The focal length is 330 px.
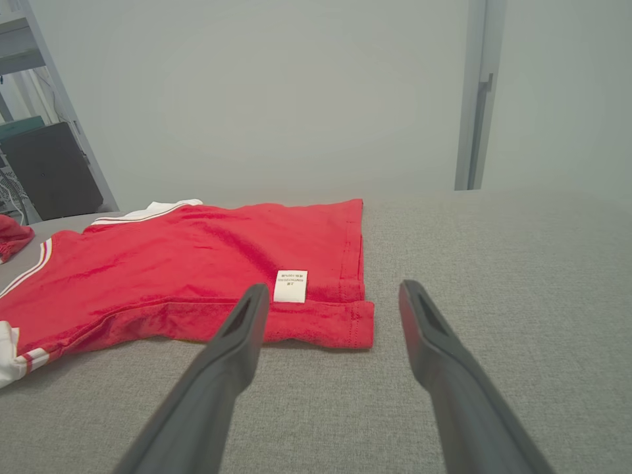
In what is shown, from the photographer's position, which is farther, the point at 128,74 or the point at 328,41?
the point at 128,74

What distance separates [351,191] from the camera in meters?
0.860

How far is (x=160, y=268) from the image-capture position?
0.362 metres

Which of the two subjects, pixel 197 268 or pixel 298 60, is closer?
pixel 197 268

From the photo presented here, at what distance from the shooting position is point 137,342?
0.276 metres

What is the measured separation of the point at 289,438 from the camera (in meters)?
0.195

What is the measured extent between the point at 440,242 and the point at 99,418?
0.342 meters

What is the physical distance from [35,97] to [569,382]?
3877 millimetres

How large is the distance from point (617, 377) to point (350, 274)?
210 millimetres

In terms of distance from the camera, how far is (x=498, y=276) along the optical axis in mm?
292

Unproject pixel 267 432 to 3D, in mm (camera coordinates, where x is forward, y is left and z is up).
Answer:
(200, 31, -126)

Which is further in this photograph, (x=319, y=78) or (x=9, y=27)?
(x=9, y=27)

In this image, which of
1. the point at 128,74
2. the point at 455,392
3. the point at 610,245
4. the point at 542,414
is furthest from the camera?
the point at 128,74

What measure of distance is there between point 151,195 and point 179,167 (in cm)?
14.1

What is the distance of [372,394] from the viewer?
0.208 meters

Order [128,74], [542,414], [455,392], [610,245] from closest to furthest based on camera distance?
[455,392]
[542,414]
[610,245]
[128,74]

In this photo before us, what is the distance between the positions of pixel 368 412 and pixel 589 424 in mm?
132

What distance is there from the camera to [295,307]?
10.09 inches

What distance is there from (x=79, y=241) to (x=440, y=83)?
0.729 m

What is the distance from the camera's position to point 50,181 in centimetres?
161.1

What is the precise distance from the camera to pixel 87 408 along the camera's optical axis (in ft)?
0.763

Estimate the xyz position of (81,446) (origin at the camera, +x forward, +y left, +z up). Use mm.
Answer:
(212, 161, -143)

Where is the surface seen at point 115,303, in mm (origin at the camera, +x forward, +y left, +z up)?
(316, 194, -64)
